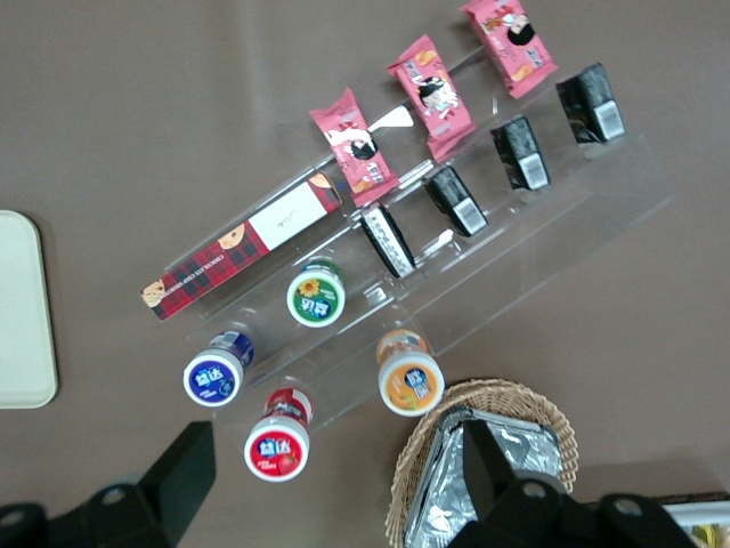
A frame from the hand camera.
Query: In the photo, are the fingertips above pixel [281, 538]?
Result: yes
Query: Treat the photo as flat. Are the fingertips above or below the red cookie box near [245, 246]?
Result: below
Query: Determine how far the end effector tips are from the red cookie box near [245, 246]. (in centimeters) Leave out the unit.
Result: 34.4
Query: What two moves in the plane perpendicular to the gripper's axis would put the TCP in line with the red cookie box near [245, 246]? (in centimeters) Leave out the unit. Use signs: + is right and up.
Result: [-12.3, 4.3]
